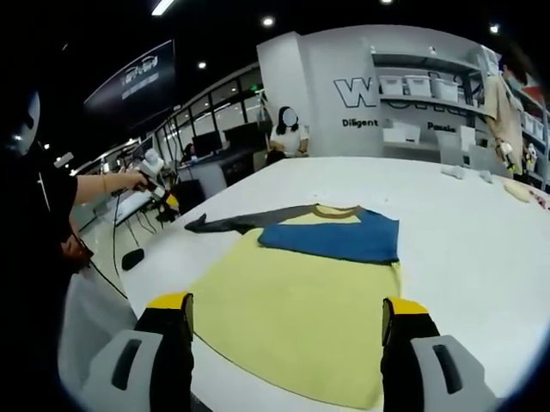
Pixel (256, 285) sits 29.6 cm from the camera.
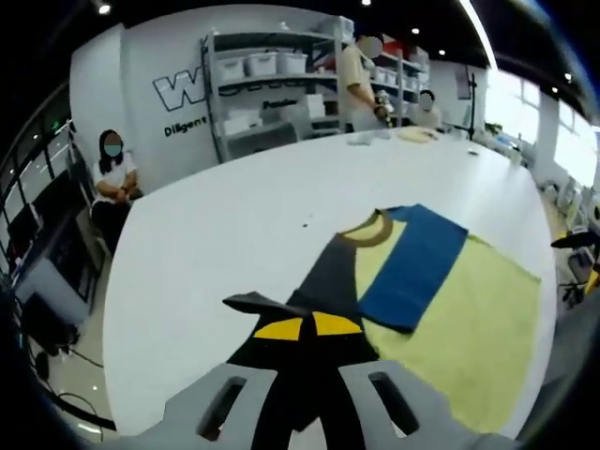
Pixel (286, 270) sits 30.7 cm from the camera.
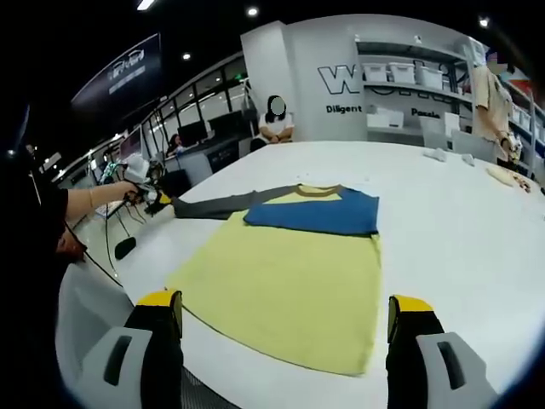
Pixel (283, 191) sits 52.3 cm from the camera.
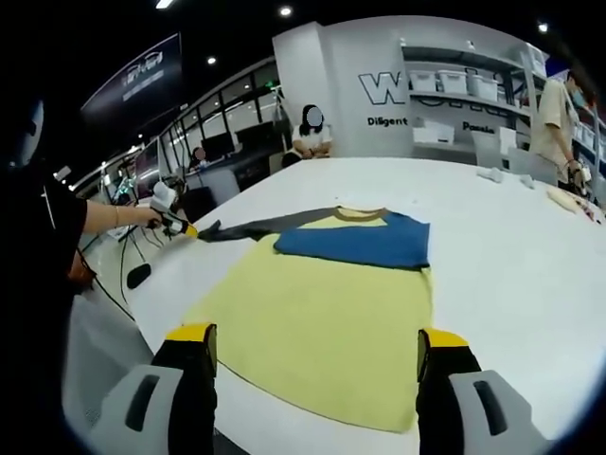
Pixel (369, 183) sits 65.5 cm from the camera.
